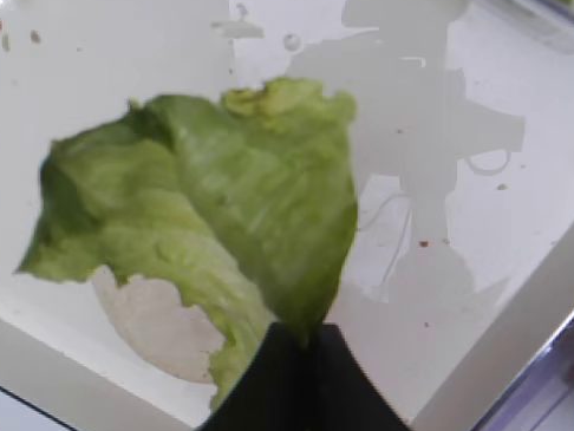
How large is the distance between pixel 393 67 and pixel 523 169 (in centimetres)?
5.7

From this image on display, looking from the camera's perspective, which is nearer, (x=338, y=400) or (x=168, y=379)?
(x=338, y=400)

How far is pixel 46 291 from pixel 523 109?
0.671 ft

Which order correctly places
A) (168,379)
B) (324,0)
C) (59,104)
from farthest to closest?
(168,379)
(59,104)
(324,0)

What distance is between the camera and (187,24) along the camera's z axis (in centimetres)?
20.5

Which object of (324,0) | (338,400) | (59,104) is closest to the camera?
(338,400)

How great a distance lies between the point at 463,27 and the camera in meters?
0.187

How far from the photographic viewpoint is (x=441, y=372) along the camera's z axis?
23.0cm

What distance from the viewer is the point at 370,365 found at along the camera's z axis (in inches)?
9.26

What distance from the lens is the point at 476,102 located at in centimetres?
19.4

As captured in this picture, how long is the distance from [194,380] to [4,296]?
0.302ft

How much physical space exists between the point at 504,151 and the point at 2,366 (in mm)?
219

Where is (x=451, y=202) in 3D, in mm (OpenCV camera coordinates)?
(60, -5, 206)

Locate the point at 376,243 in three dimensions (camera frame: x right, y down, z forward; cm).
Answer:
(3.4, 1.1, 21.7)

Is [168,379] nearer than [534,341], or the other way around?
[534,341]

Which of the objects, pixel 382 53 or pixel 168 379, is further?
pixel 168 379

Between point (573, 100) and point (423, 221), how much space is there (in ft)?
0.209

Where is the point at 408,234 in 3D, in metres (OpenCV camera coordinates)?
(0.045, 0.007, 0.213)

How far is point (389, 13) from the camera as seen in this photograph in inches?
7.48

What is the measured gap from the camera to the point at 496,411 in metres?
0.232

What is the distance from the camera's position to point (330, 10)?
193mm

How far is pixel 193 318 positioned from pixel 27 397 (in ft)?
0.264

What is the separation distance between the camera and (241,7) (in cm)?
20.0
